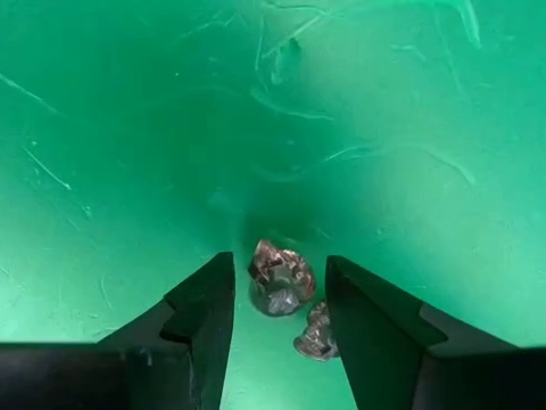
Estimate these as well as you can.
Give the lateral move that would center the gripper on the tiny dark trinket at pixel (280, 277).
0.1 centimeters left
